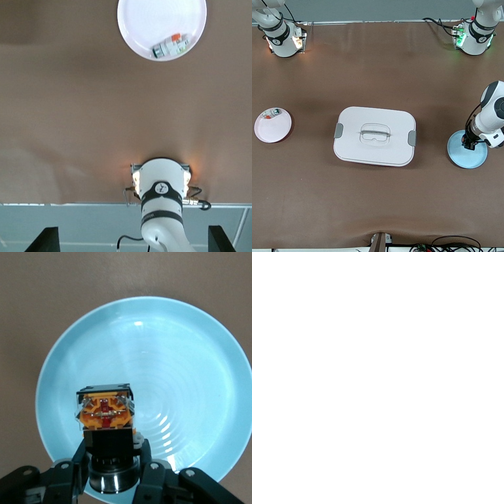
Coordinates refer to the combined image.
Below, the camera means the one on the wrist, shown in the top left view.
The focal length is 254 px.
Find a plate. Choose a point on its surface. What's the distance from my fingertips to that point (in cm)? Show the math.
Where the fingertips would meet: at (133, 230), depth ≈ 16.4 cm
Plate: at (150, 6), depth ≈ 52.3 cm
Forward = object depth − fingertip depth = 52.3 − 16.4 = 35.9 cm
Right of the fingertips ≈ 1.0 cm
Down from the fingertips ≈ -33.3 cm
Total distance = √(forward² + right² + down²) = √(35.9² + 1.0² + (-33.3)²) = 49.0 cm
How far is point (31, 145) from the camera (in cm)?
77.4
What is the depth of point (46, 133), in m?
0.743
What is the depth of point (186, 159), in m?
0.794
